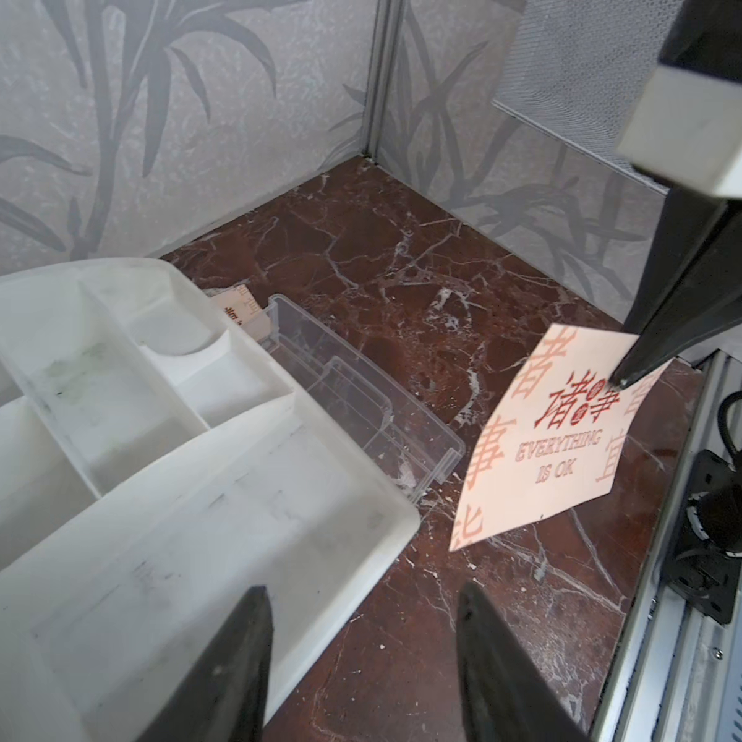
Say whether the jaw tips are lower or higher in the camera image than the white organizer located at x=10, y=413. lower
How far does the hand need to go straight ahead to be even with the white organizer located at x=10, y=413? 0.101 m
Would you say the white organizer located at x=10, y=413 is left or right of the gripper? left
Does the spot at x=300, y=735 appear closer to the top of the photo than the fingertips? no
